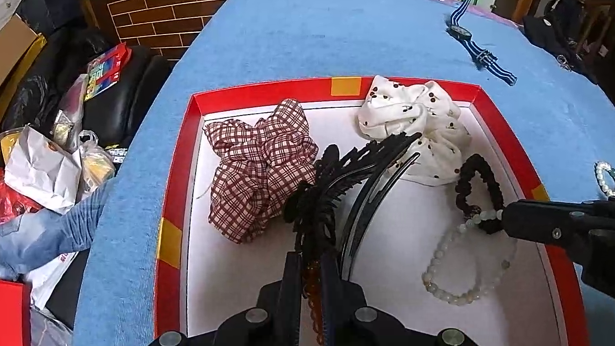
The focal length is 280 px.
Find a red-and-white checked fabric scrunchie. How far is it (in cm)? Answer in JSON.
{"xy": [255, 176], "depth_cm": 15.7}
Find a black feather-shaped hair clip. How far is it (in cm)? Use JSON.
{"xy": [337, 176], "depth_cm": 15.5}
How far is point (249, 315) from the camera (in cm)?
7.8
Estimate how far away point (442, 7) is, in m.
0.43
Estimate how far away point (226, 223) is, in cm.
14.7
